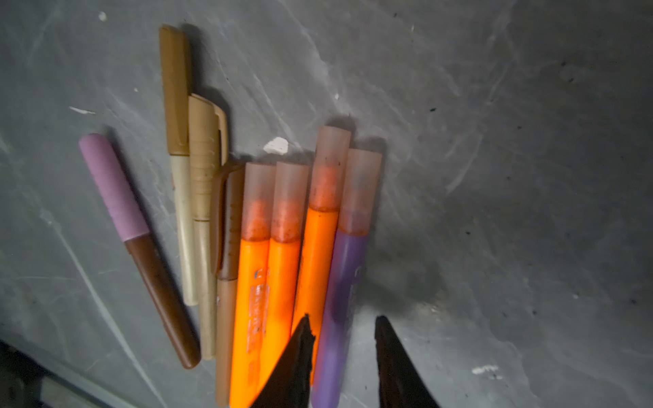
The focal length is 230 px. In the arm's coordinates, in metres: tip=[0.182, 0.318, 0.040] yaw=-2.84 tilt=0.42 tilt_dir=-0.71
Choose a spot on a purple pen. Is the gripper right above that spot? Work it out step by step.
Purple pen: pixel (344, 279)
Where the gripper would land: (346, 307)
Gap right in the picture ≈ -0.001 m
Gap up in the picture ≈ 0.014 m
Picture right, in the arm's axes = (cos(yaw), sin(yaw)) = (cos(-2.84), sin(-2.84)) = (-0.955, -0.297)
Picture up, in the arm's axes = (-sin(yaw), cos(yaw)) = (0.297, -0.955)
Move = gap right · picture right + gap up · picture up = -0.001 · (-0.955, -0.297) + 0.014 · (0.297, -0.955) = (0.005, -0.013) m
New position = tip + move = (0.182, 0.318) + (0.005, -0.013) = (0.187, 0.305) m
Length of the move = √(0.005² + (-0.013)²) = 0.014 m
Lined up (within 0.02 m)? 0.014 < 0.02, so yes
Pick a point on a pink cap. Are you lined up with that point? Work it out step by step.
Pink cap: pixel (113, 187)
Where the gripper would land: (346, 307)
Gap right in the picture ≈ -0.131 m
Gap up in the picture ≈ 0.052 m
Picture right, in the arm's axes = (cos(yaw), sin(yaw)) = (cos(-2.84), sin(-2.84)) = (-0.955, -0.297)
Picture up, in the arm's axes = (-sin(yaw), cos(yaw)) = (0.297, -0.955)
Move = gap right · picture right + gap up · picture up = -0.131 · (-0.955, -0.297) + 0.052 · (0.297, -0.955) = (0.141, -0.011) m
New position = tip + move = (0.182, 0.318) + (0.141, -0.011) = (0.323, 0.307) m
Length of the move = √(0.141² + (-0.011)²) = 0.141 m
Lined up (within 0.02 m)? 0.141 ≥ 0.02, so no
